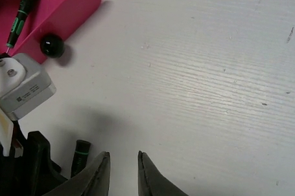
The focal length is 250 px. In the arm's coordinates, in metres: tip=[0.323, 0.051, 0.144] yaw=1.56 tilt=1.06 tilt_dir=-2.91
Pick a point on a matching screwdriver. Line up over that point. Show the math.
Matching screwdriver: pixel (22, 10)
Where the gripper would land: (177, 159)
Gap right in the picture ≈ -0.199 m
Gap up in the picture ≈ 0.197 m
Picture right, in the arm's axes = (cos(yaw), sin(yaw)) = (cos(1.56), sin(1.56)) = (0.011, 1.000)
Picture up, in the arm's axes = (-sin(yaw), cos(yaw)) = (-1.000, 0.011)
Move = gap right · picture right + gap up · picture up = -0.199 · (0.011, 1.000) + 0.197 · (-1.000, 0.011) = (-0.199, -0.197) m
New position = tip + move = (0.323, 0.051) + (-0.199, -0.197) = (0.124, -0.146) m
Distance to move = √((-0.199)² + (-0.197)²) = 0.280 m
Already lined up (within 0.02 m)? 0.280 ≥ 0.02, so no
